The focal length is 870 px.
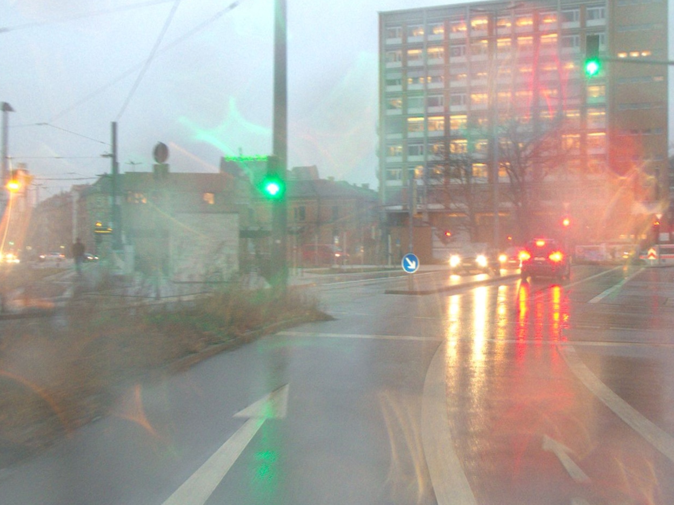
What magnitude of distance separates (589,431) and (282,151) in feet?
38.9

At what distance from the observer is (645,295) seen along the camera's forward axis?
212ft

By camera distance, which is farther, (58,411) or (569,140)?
(569,140)

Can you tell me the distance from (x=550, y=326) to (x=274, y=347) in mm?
56542

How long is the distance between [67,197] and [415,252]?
11085 millimetres

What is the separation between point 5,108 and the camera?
75.4ft

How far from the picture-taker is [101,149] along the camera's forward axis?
2374cm

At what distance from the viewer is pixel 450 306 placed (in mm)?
28222

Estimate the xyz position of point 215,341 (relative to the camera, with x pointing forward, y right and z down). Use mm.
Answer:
(12598, -1750, 1223)

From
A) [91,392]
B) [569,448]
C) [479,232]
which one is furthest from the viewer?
[479,232]

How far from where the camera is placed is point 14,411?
6.79 m

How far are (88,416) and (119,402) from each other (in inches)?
28.8

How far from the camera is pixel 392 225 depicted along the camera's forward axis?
28469 mm

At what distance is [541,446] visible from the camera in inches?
280

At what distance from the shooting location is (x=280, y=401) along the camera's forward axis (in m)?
8.57

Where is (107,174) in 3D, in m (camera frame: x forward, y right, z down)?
(23.86, -6.32, -2.05)

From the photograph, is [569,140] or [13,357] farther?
[569,140]

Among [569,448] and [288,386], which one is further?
[288,386]

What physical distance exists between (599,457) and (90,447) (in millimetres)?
3980

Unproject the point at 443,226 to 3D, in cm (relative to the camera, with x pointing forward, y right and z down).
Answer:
(2830, 343, -82)

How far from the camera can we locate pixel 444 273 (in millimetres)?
28261

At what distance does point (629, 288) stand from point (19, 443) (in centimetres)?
6339

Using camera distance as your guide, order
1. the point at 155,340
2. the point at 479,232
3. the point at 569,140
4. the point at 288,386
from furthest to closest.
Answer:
the point at 569,140 > the point at 479,232 > the point at 155,340 > the point at 288,386
